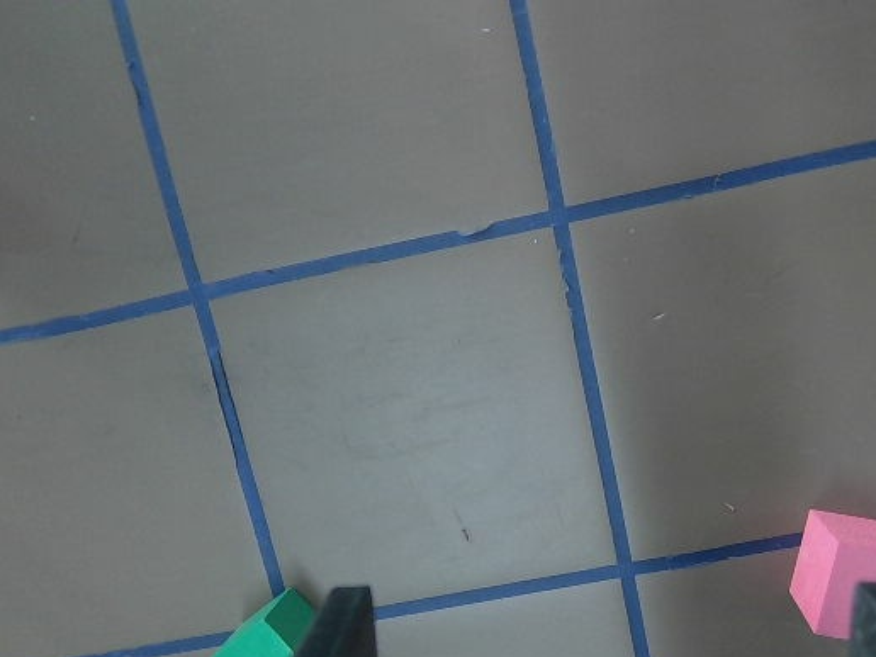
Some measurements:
> Determine if the pink cube is positioned left of the end effector. (Y/N)
N
> Moving forward 62 centimetres along where it's aimed, does the hand stay short of the pink cube? (Y/N)
N
